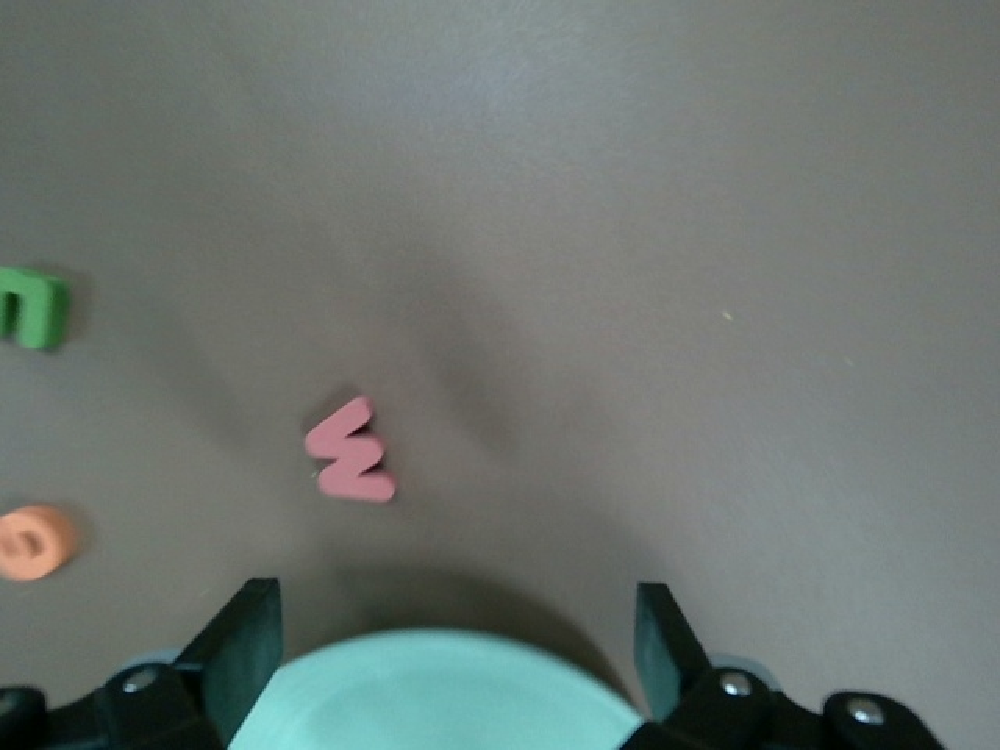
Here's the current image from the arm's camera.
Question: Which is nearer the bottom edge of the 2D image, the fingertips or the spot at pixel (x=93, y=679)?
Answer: the spot at pixel (x=93, y=679)

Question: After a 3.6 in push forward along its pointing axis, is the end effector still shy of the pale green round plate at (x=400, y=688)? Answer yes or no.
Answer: no

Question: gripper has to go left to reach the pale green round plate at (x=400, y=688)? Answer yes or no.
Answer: yes

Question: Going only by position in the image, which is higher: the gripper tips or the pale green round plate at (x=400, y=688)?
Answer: the gripper tips

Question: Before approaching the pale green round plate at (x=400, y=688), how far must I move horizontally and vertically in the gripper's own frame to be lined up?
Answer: left: 1.0 in, down: 2.4 in

